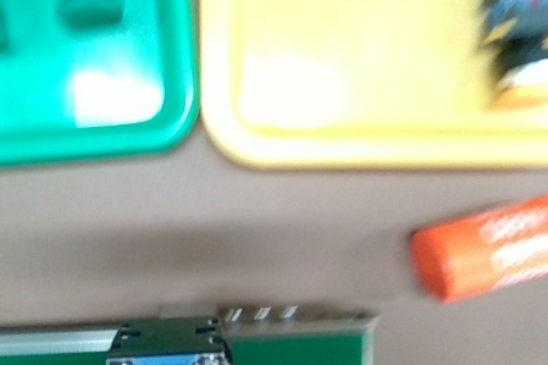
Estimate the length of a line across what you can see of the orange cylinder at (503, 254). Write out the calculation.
Real size ≈ 4.6 cm
Edge pixels: (490, 209), (511, 283)
Size in pixels = sqrt((511 - 490)^2 + (283 - 209)^2) = 77 px
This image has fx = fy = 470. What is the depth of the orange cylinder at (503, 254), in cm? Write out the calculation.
Distance from the camera = focal length * real size / size in pixels = 470 * 4.6 / 77 = 28.1 cm
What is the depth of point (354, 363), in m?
0.25
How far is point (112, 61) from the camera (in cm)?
28.4
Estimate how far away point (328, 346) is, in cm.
24.3
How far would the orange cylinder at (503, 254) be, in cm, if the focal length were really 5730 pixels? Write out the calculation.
Distance from the camera = focal length * real size / size in pixels = 5730 * 4.6 / 77 = 342.3 cm
